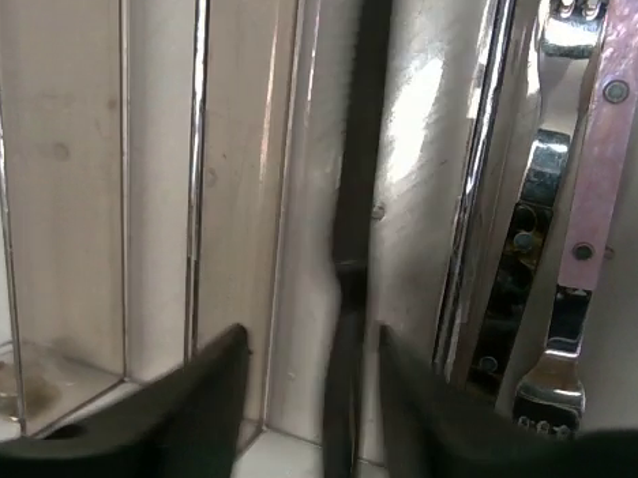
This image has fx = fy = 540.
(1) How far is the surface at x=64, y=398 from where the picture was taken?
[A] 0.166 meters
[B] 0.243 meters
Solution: [B] 0.243 meters
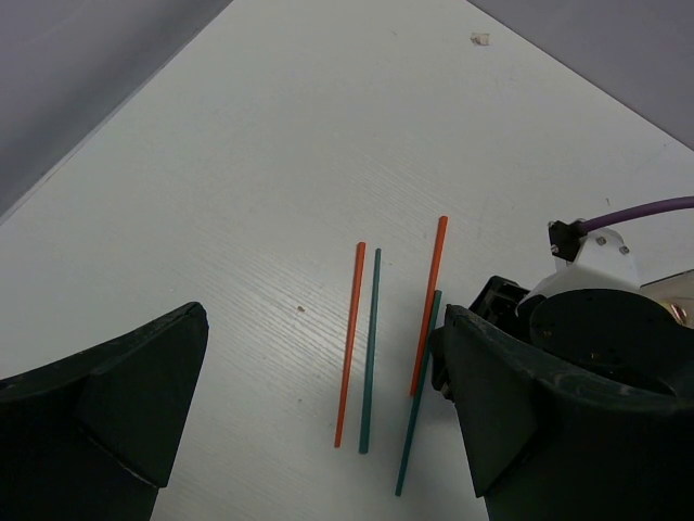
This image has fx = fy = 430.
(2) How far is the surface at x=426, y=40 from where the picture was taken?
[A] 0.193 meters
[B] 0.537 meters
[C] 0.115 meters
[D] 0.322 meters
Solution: [B] 0.537 meters
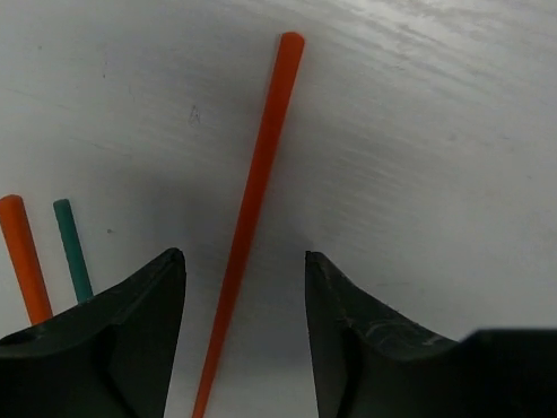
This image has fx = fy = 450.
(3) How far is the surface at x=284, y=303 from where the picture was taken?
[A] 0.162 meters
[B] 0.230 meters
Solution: [A] 0.162 meters
